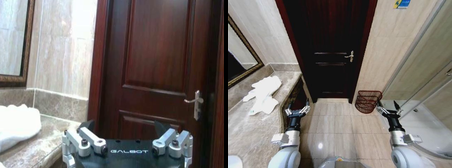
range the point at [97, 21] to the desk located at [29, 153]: 644 millimeters
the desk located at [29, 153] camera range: 510 millimeters
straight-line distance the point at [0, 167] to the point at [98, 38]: 652 millimeters
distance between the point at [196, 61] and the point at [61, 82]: 910 millimeters
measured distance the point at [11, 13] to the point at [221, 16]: 1395 millimeters
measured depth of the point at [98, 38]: 867 millimeters
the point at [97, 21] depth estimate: 872 millimeters
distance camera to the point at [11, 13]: 990 millimeters
